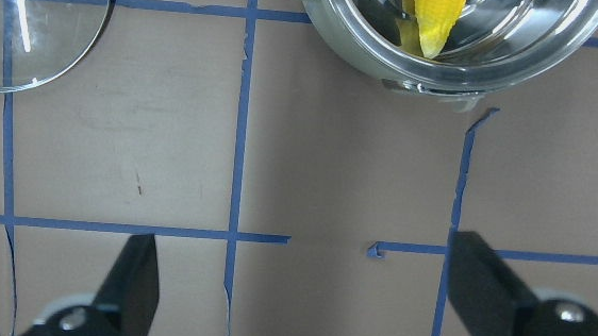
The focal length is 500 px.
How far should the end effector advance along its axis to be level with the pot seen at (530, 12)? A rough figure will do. Looks like 30 cm.
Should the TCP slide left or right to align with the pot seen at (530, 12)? Right, I think.
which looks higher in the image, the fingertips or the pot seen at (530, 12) In the image, the pot seen at (530, 12) appears higher than the fingertips.
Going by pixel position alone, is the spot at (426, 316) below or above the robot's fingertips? The spot at (426, 316) appears below the robot's fingertips in the photo.
